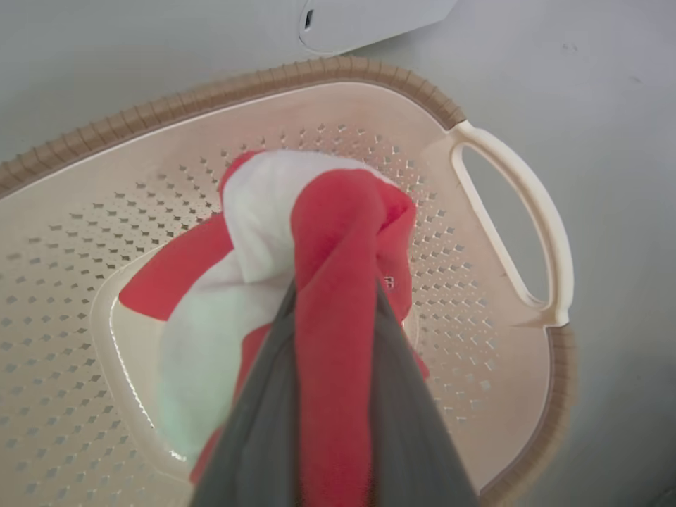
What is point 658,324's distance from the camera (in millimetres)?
377

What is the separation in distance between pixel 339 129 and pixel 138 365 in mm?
246

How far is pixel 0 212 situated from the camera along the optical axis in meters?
0.165

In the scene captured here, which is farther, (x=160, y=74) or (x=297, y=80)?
(x=160, y=74)

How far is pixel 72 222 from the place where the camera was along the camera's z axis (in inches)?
7.99

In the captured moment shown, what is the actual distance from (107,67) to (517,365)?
0.311 metres

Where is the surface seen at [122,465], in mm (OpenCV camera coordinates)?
(-148, 146, 238)

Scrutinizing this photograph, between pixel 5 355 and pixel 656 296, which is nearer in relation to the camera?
pixel 5 355

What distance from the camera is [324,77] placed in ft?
0.590

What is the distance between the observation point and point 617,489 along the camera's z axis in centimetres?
35.7

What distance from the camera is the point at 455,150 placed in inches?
7.98

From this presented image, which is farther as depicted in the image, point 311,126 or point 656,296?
point 656,296

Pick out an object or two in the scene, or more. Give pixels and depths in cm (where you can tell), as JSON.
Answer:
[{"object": "basket", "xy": [174, 112], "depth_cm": 16.8}, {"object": "cloth", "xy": [338, 233]}]

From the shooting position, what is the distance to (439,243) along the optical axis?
25.9cm

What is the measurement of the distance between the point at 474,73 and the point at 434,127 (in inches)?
8.59

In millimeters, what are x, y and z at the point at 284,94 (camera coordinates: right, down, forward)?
(-28, -84, 180)

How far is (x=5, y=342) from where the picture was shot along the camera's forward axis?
19.0 centimetres

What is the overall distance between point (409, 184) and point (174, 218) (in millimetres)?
180
